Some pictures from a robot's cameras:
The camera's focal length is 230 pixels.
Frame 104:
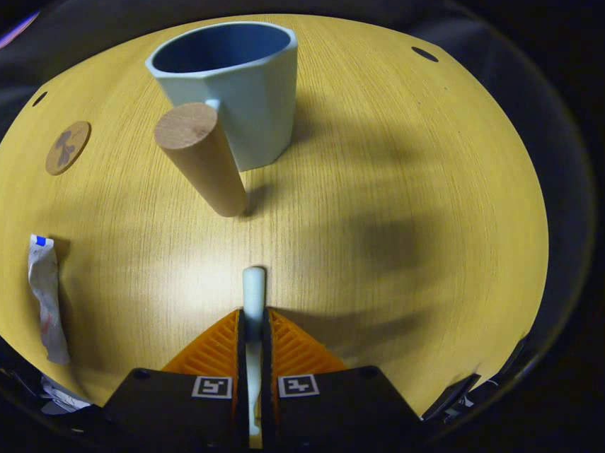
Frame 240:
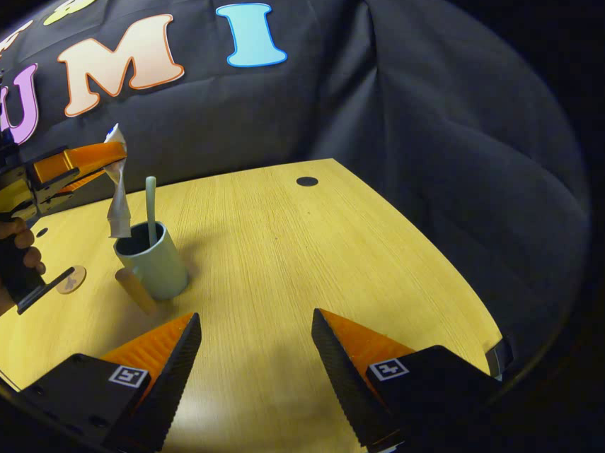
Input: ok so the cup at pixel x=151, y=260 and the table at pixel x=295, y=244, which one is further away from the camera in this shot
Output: the table
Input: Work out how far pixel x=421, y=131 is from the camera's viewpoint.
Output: approx. 57.3 cm
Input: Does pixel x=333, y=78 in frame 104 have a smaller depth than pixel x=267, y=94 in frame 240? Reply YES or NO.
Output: YES
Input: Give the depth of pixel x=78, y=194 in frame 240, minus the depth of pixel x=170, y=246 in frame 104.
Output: 31.9 cm
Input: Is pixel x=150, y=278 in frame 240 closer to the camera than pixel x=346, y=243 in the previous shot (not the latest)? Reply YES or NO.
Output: NO
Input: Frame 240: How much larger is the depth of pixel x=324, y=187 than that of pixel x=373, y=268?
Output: approx. 21.2 cm
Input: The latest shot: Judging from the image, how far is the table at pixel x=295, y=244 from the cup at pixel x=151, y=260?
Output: approx. 21.6 cm
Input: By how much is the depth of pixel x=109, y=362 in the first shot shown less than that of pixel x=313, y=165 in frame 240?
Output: 53.7 cm
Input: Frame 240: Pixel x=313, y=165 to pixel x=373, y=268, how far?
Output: approx. 43.3 cm
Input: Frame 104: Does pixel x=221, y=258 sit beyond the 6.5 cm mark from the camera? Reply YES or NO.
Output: YES
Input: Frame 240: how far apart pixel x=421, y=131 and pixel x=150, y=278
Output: approx. 77.1 cm
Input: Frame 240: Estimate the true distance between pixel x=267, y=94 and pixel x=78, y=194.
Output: approx. 70.2 cm
